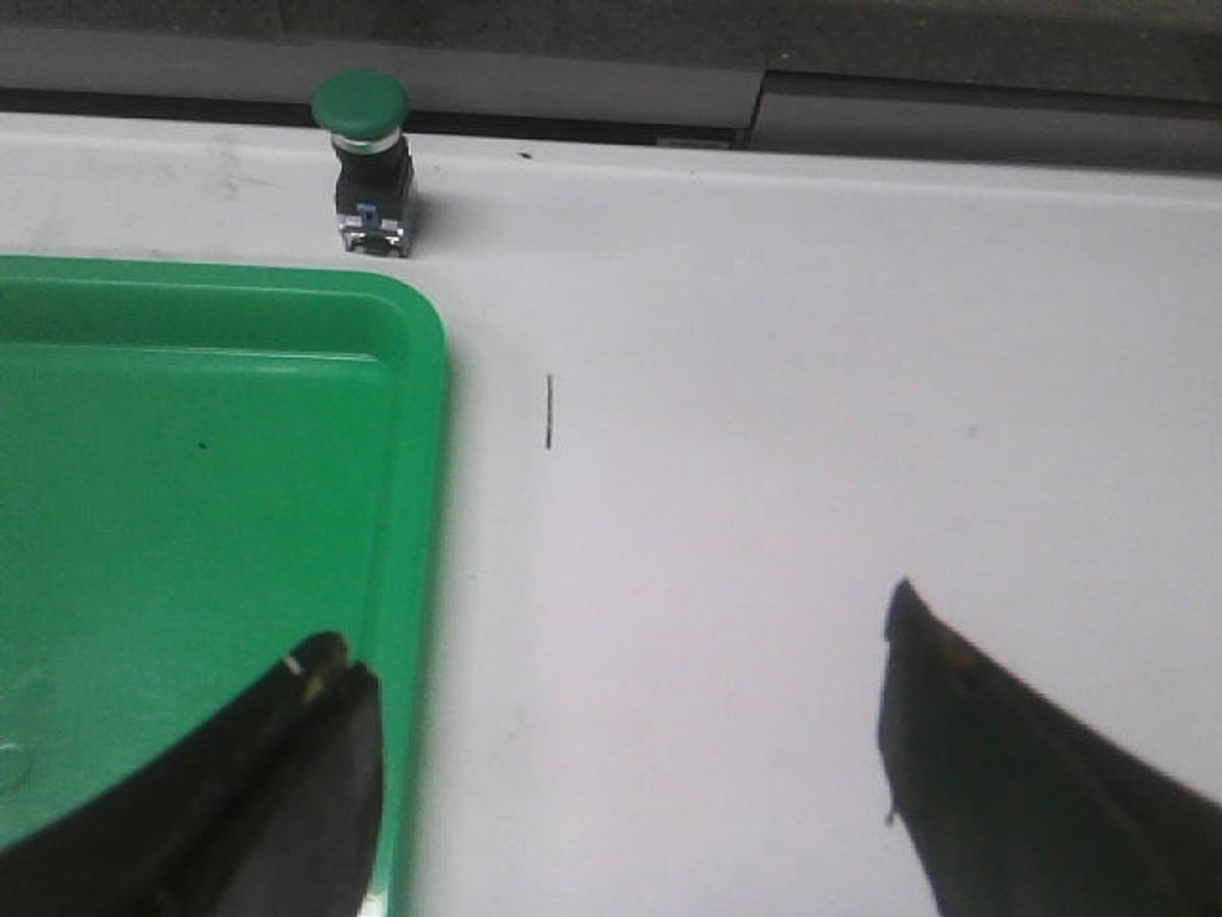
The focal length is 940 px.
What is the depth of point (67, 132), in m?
0.46
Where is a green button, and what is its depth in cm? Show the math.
Position in the image: (358, 104)
Edges: (312, 105), (407, 105)
Apparent span = 407 − 312 = 95 px
True span ≈ 3.7 cm
Depth = focal length × true span / apparent span = 940 × 3.7 / 95 = 36.6 cm
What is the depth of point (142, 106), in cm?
47.1
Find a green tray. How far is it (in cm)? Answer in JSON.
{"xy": [218, 430], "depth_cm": 37.7}
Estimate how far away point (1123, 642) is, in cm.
36.8
